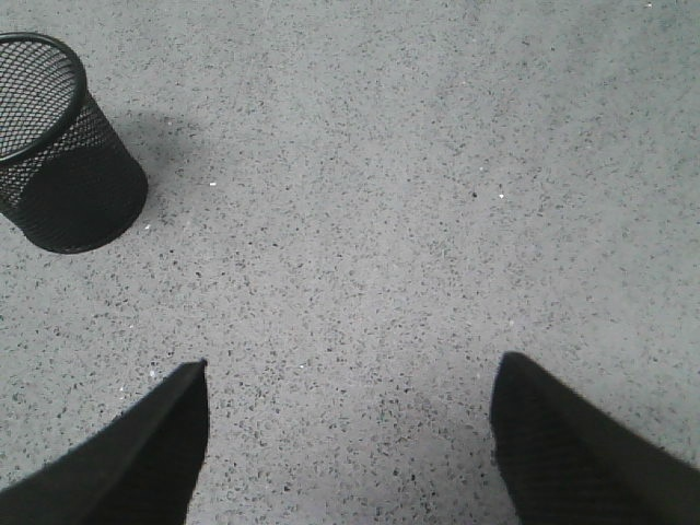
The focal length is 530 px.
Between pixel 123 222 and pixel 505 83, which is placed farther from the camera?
pixel 505 83

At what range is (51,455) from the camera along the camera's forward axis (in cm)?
28.2

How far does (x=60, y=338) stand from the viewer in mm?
311

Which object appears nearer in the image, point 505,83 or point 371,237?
point 371,237

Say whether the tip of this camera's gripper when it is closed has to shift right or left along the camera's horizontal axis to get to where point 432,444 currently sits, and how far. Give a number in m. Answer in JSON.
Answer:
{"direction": "right", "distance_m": 0.040}

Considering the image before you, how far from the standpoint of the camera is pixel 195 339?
1.015 ft

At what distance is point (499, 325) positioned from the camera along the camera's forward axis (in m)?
0.31

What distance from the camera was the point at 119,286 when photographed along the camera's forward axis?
326 mm

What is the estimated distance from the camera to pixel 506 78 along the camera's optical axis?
15.65 inches

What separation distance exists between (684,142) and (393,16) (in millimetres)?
232

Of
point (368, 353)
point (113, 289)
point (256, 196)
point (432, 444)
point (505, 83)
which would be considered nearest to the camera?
point (432, 444)

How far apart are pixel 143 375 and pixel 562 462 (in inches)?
10.48

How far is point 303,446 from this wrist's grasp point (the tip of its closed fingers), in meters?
0.18

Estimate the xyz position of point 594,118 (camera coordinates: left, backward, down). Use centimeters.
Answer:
(-16.8, -37.7, -9.3)

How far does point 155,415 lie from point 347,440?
0.684 ft

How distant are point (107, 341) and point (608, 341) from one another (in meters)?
0.28

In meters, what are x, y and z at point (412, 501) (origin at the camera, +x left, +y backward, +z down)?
(-0.029, -0.269, 0.125)

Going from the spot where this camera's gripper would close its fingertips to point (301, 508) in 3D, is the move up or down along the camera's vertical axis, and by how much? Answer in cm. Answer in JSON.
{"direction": "down", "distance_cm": 9.6}

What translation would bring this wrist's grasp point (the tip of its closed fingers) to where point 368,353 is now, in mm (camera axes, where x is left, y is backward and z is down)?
(-7, -186, 26)

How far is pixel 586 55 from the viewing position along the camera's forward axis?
1.331 ft

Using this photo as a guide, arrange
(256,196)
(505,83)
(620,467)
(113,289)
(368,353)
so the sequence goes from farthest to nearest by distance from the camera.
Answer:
(505,83) → (256,196) → (113,289) → (368,353) → (620,467)

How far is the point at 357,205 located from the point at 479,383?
0.13 metres

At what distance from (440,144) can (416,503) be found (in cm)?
22.6

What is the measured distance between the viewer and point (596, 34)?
41.6cm

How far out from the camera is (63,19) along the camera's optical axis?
0.44m

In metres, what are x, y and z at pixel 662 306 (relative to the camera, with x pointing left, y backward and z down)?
(-0.178, -0.312, 0.032)

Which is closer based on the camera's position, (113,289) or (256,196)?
(113,289)
